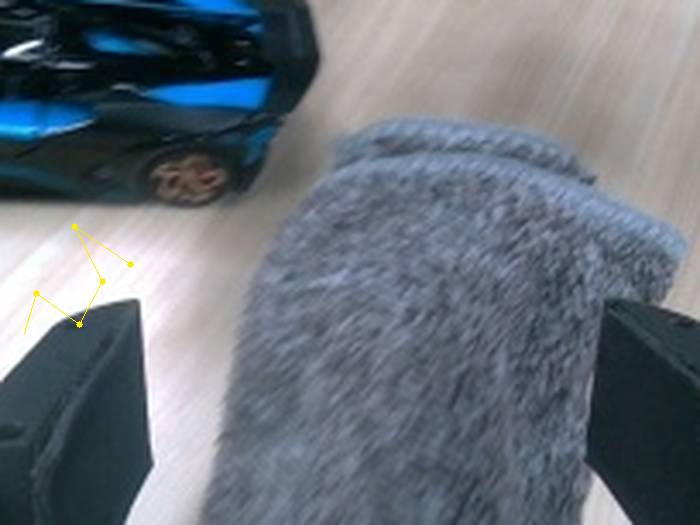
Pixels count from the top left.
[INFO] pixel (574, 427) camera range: 0.154 metres
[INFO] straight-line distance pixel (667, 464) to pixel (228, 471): 0.086 metres
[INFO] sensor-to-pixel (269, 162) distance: 0.204 metres
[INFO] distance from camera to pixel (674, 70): 0.283 metres
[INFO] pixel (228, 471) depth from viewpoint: 0.143 metres
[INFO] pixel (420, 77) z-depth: 0.242 metres
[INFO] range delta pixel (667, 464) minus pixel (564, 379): -0.078 metres
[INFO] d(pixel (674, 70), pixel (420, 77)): 0.105 metres
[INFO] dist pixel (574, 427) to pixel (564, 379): 0.011 metres
